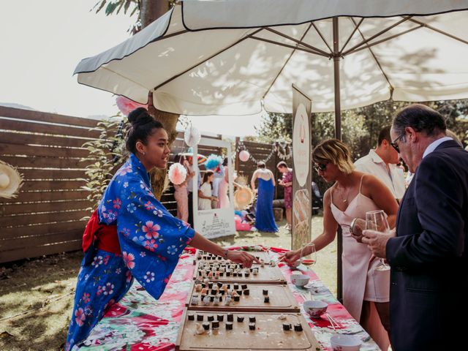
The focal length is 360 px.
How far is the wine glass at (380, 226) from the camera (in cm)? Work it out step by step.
Edge pixels: (373, 210), (387, 270)
Real span ≈ 29.1 cm
Span in the image = √((387 - 373)² + (270 - 210)²) = 62 px
Distance = focal length × real span / span in the image = 360 × 29.1 / 62 = 169.0 cm
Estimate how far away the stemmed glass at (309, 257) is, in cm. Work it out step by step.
Edge pixels: (309, 242), (309, 266)
Real span ≈ 15.8 cm
Span in the image = 266 - 242 = 24 px
Distance = focal length × real span / span in the image = 360 × 15.8 / 24 = 237.0 cm
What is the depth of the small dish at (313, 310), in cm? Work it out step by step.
Edge pixels: (303, 306), (327, 306)
Real span ≈ 12.0 cm
Span in the image = 327 - 303 = 24 px
Distance = focal length × real span / span in the image = 360 × 12.0 / 24 = 180.0 cm
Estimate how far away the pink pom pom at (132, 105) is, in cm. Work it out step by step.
Edge pixels: (116, 96), (146, 108)
Real span ≈ 38.7 cm
Span in the image = √((146 - 116)² + (108 - 96)²) = 32 px
Distance = focal length × real span / span in the image = 360 × 38.7 / 32 = 435.4 cm
